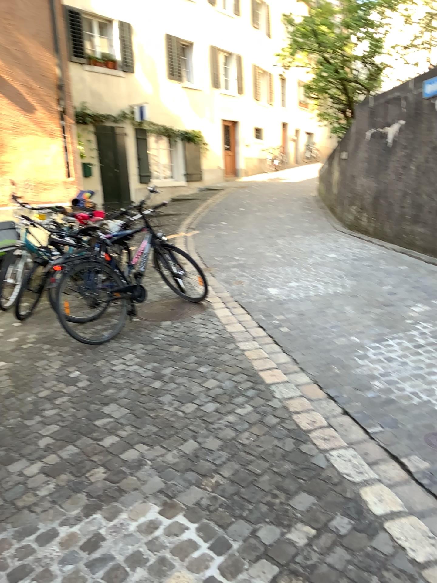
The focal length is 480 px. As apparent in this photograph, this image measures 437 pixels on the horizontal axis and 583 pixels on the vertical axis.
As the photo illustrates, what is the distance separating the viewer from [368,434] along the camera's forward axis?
8.00ft

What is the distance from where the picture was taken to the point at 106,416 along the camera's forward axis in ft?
9.35

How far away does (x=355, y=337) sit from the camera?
3.78m

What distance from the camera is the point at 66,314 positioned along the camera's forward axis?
394 centimetres

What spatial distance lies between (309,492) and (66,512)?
1.05 metres

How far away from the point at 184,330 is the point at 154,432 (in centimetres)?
163

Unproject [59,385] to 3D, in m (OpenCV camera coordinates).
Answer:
(-1.12, 0.66, 3.38)

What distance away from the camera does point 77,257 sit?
13.6ft

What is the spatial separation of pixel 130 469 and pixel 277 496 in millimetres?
739

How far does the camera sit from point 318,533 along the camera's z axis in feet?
5.94

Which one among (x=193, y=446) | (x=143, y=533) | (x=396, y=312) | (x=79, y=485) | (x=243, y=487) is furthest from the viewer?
(x=396, y=312)

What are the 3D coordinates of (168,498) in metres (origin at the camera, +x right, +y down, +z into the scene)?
(-0.22, 0.90, 2.09)

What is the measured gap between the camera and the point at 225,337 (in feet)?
12.9

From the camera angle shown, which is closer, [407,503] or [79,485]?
[407,503]

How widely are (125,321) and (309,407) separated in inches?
89.2

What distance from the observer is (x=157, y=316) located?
461cm

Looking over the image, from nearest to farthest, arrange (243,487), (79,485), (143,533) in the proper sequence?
(143,533) → (243,487) → (79,485)

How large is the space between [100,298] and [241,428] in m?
2.05

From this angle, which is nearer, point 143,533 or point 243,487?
point 143,533

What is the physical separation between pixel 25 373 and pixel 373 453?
2583mm

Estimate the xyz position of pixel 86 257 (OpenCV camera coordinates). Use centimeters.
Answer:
(-114, -28, 414)

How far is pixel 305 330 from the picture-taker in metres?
3.99
